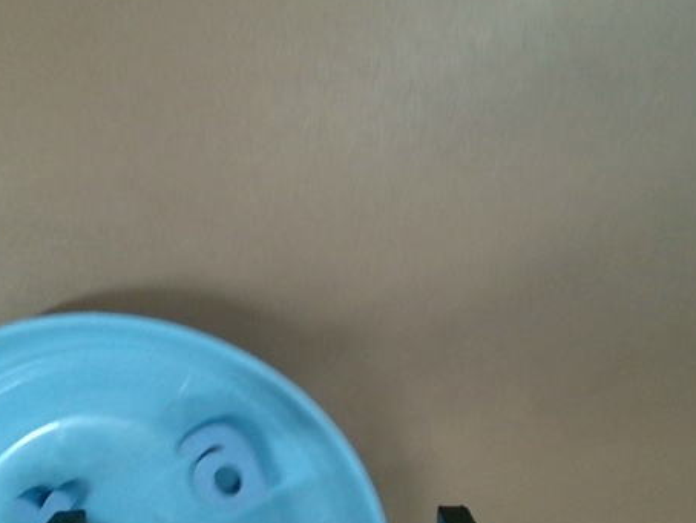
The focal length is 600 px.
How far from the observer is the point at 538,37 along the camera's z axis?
217 millimetres

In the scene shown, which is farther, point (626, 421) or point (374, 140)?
point (626, 421)

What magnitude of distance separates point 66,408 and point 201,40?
13.5 centimetres

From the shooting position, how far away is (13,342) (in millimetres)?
181

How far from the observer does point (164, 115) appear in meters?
0.204

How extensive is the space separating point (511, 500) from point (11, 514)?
187 mm

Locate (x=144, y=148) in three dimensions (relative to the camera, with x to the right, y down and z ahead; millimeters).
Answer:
(-70, -39, 204)

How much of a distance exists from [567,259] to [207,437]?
0.479ft

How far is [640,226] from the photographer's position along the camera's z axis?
22.7 centimetres

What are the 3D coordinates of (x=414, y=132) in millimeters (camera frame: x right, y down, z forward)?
(23, -45, 215)

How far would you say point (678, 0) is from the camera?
0.222 m

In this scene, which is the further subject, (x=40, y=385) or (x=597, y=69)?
(x=597, y=69)

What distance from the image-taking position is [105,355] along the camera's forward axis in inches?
7.60

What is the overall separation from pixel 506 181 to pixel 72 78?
15.5 cm

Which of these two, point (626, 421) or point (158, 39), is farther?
point (626, 421)

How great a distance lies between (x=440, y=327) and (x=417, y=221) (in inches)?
1.57

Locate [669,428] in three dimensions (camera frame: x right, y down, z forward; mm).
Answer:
(125, 65, 236)

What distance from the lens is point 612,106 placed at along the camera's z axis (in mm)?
222

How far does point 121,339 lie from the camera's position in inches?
7.46

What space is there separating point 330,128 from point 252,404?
0.329 ft

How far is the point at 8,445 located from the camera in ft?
0.643
